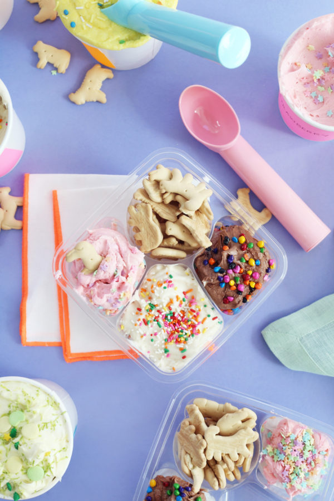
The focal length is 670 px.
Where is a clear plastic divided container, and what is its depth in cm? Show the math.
Location: (119, 222)
Endpoints: (143, 162), (200, 364)
Span in pixels = √((200 - 143)² + (364 - 162)²) = 210 px
Actual span ≈ 19.1 cm
Distance from the camera = focal length · actual span / span in pixels = 670 · 19.1 / 210 = 60.9 cm
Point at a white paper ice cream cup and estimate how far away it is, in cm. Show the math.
Location: (126, 55)
Endpoints: (91, 55), (158, 52)
Span in pixels = √((158 - 91)² + (55 - 52)²) = 67 px
Actual span ≈ 6.1 cm
Distance from the camera = focal length · actual span / span in pixels = 670 · 6.1 / 67 = 61.0 cm
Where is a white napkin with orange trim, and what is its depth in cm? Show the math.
Location: (42, 261)
Endpoints: (57, 174), (65, 358)
Span in pixels = √((65 - 57)² + (358 - 174)²) = 184 px
Actual span ≈ 17.2 cm
Distance from the camera = focal length · actual span / span in pixels = 670 · 17.2 / 184 = 62.6 cm
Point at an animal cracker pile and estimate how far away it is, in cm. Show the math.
Location: (171, 214)
Endpoints: (168, 168), (172, 258)
Span in pixels = √((172 - 168)² + (258 - 168)²) = 90 px
Actual span ≈ 7.5 cm
Distance from the camera = focal length · actual span / span in pixels = 670 · 7.5 / 90 = 55.8 cm
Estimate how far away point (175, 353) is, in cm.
59.2
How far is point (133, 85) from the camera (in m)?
0.648
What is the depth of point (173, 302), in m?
0.584
